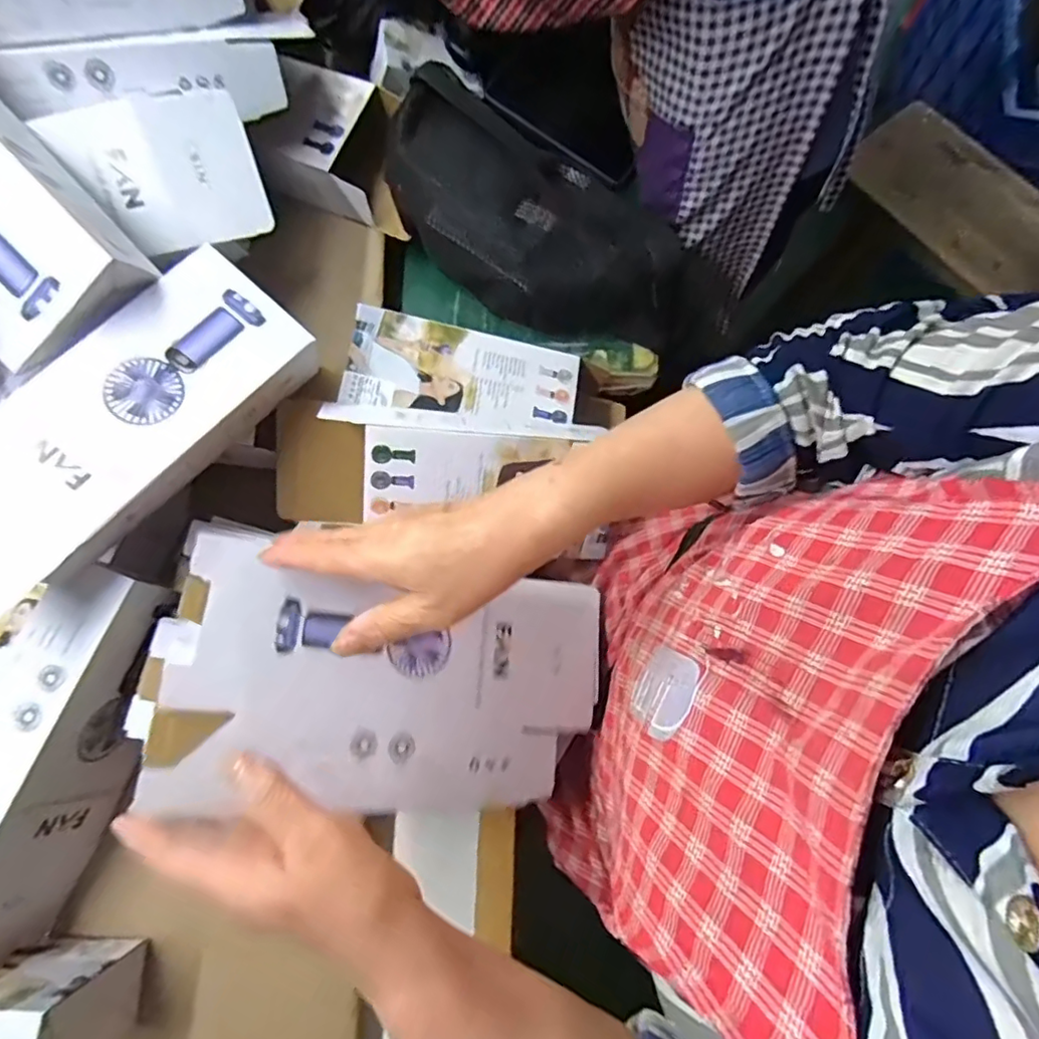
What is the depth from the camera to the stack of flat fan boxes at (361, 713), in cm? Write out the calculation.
Edges: (150, 653), (590, 725)
True size across the line of sight ≈ 28.8 cm
Size in the image = √((590 - 150)² + (725 - 653)²) = 446 px
Focal length ≈ 590 px
Depth = focal length · true size / size in the image = 590 · 28.8 / 446 = 38.1 cm
